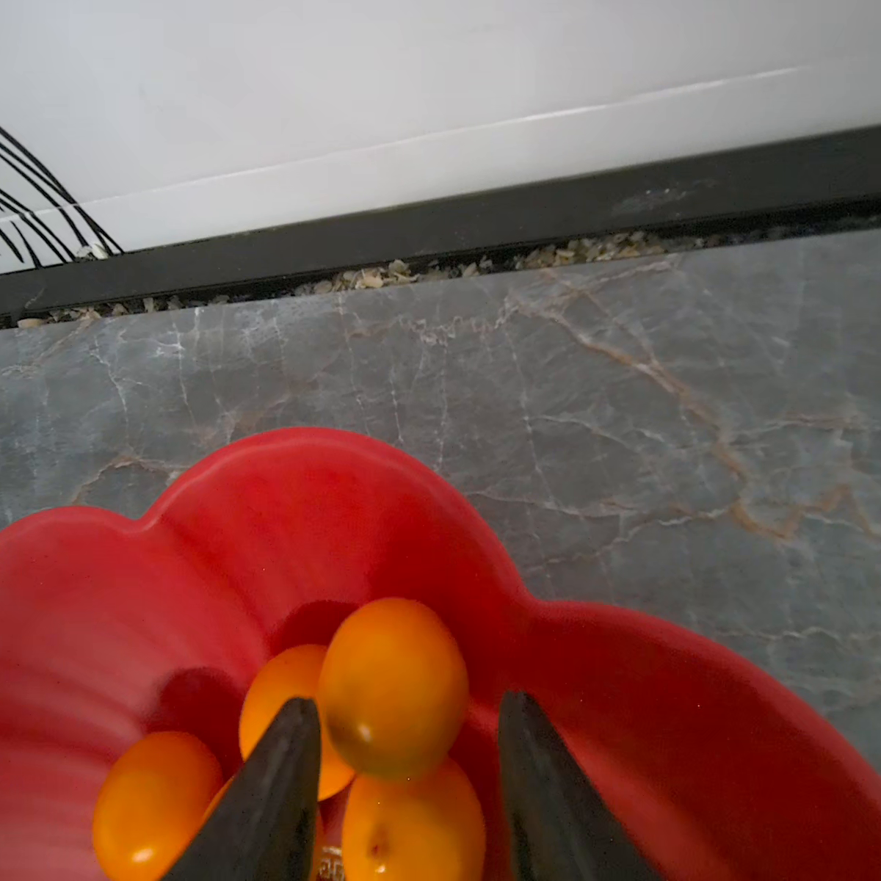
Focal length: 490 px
**Question:** the depth at the fruit bowl at column 60, row 610 in cm?
**Answer:** 12.6 cm.

**Question:** the depth at the orange at column 393, row 687 in cm?
**Answer:** 9.7 cm.

**Question:** Should the hand be moved left or right to match up with the fruit bowl at column 60, row 610?
**Answer:** Left.

**Question:** Along the gripper frame's vertical axis, how far is the orange at column 393, row 687 from where the gripper points in cm?
**Answer:** 0.3 cm up.

